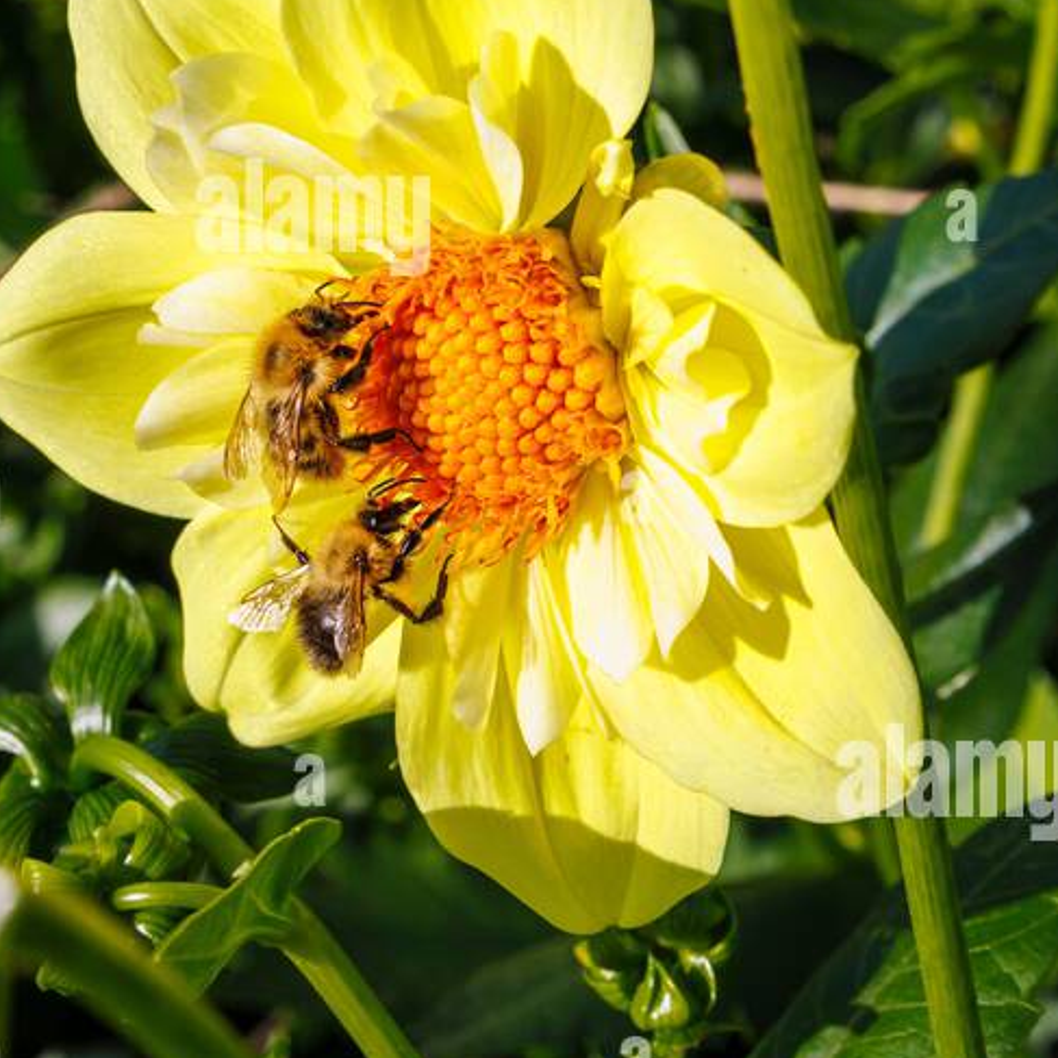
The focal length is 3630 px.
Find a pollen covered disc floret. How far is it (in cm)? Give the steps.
Location: (489, 389)
Edge pixels: (470, 237), (511, 557)
Size in the image = √((511 - 470)² + (557 - 237)²) = 323 px
True size ≈ 2.1 cm
Distance from the camera = focal length × true size / size in the image = 3630 × 2.1 / 323 = 23.6 cm
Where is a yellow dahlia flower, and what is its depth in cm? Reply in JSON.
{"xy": [489, 355], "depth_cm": 23.6}
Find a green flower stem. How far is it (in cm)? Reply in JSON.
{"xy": [791, 192], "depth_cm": 20.0}
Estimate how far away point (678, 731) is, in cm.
22.5
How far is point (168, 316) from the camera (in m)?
0.24
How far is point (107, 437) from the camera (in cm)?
24.8
